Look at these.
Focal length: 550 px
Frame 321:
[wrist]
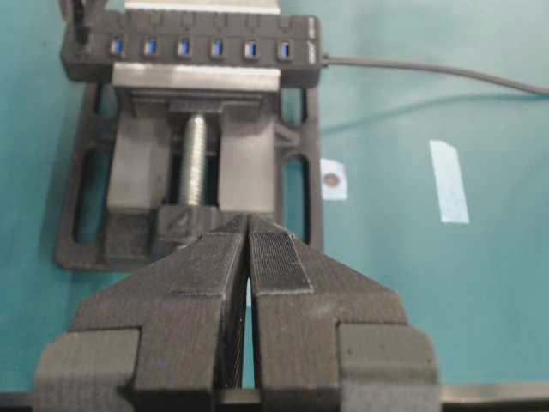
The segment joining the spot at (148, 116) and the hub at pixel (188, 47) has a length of 48 millimeters.
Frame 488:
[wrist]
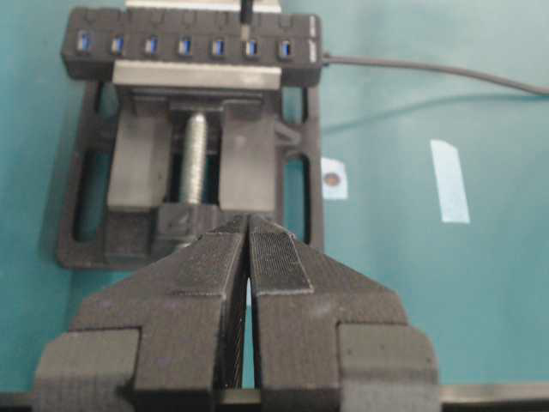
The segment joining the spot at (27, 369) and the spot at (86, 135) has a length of 146 millimeters.
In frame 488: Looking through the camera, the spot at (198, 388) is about 74 millimeters away.
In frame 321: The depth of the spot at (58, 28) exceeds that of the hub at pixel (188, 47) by 75 millimeters.
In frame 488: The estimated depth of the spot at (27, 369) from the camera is 293 millimeters.
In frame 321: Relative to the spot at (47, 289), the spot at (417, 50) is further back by 96 millimeters.
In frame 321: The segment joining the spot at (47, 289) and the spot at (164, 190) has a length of 88 millimeters.
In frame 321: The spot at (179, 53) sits 326 millimeters from the camera.
